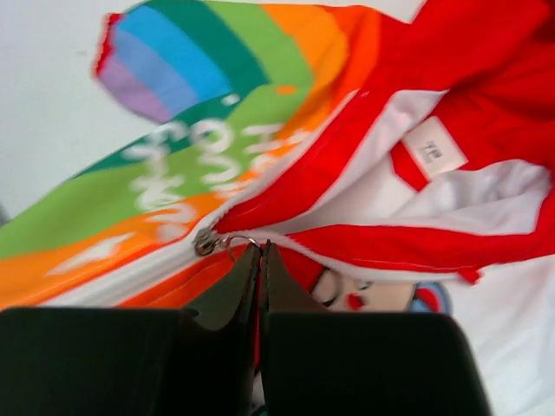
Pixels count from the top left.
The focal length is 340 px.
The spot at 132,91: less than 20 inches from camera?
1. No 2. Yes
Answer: 2. Yes
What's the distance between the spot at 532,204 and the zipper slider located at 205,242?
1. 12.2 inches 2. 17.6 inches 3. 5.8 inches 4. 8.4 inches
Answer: 4. 8.4 inches
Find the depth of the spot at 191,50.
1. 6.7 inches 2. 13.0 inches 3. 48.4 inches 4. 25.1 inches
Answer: 2. 13.0 inches
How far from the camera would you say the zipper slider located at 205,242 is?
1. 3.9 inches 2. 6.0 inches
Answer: 2. 6.0 inches
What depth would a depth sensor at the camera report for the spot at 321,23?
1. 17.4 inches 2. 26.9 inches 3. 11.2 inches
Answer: 3. 11.2 inches
